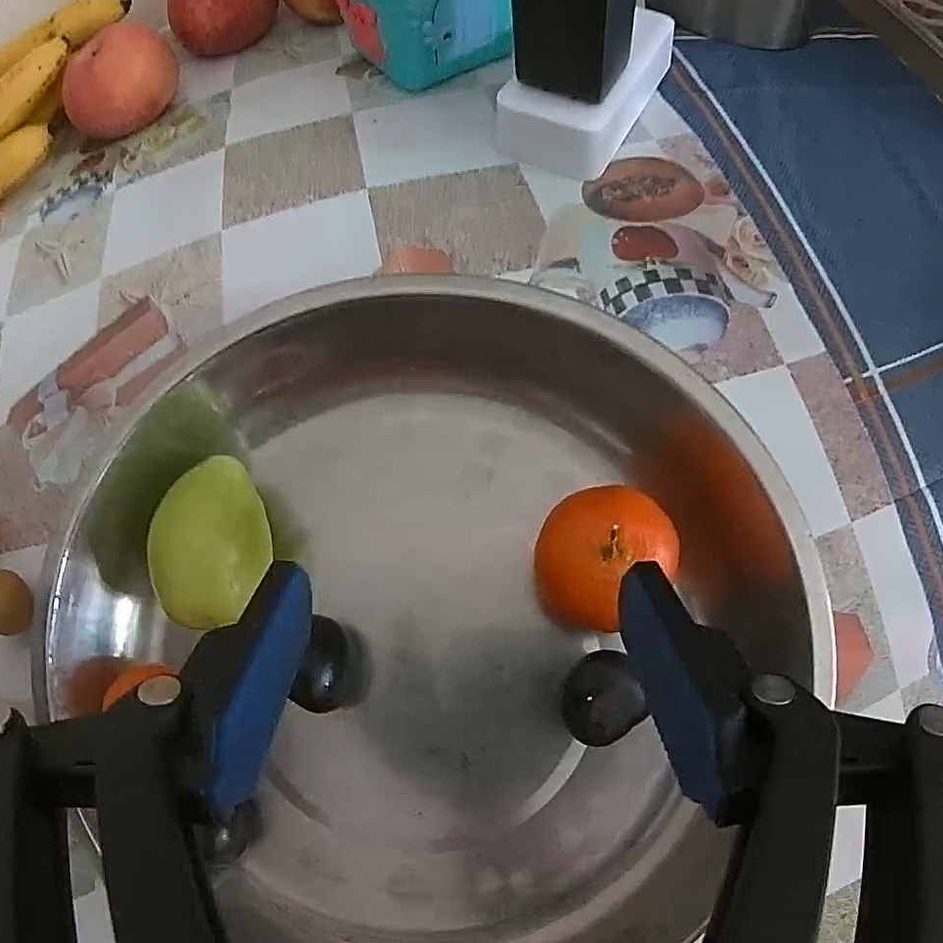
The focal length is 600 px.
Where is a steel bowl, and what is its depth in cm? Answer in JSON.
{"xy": [660, 373], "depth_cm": 16.5}
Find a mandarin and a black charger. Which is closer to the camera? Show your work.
Mandarin: at (606, 564), depth ≈ 14.6 cm
Black charger: at (572, 12), depth ≈ 17.7 cm
Comparison: 14.6 < 17.7
Closer to the camera: mandarin
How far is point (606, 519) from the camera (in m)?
0.150
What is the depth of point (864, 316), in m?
0.200
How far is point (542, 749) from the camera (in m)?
0.157
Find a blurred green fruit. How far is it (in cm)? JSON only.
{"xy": [210, 554], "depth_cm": 16.3}
